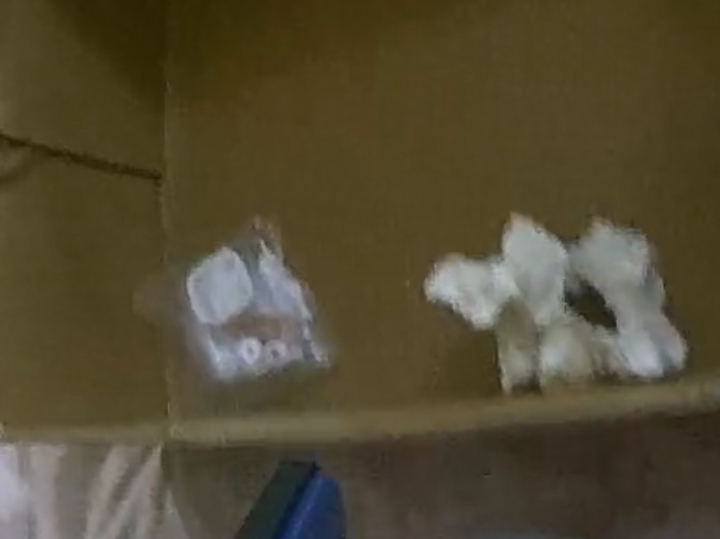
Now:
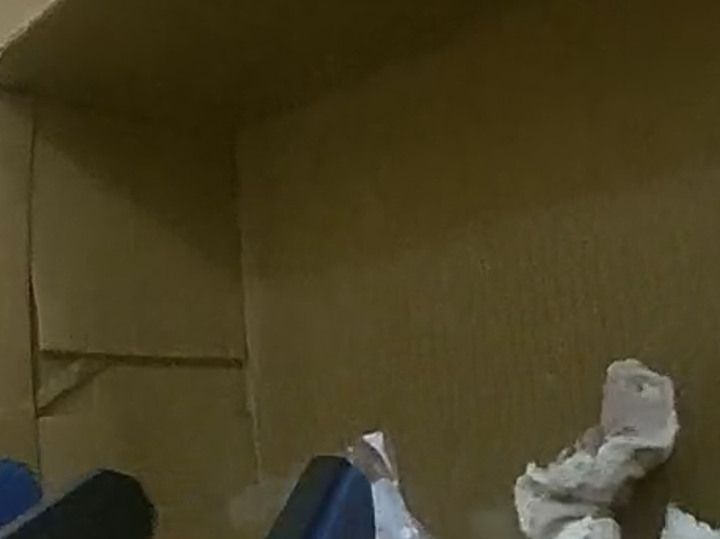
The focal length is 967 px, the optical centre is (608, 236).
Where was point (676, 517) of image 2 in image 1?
[514, 219]
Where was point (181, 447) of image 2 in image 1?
[101, 240]
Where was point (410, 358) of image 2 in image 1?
[307, 155]
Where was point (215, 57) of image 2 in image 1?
out of view
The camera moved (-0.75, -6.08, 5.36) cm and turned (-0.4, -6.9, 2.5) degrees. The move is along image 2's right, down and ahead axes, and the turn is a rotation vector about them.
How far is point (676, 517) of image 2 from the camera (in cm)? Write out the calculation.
In image 1: (514, 219)
Lens distortion: too large to triangulate
Depth by eye ≈ 19.1 cm
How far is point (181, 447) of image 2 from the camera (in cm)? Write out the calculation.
In image 1: (101, 240)
Lens distortion: too large to triangulate
Depth by eye ≈ 28.1 cm
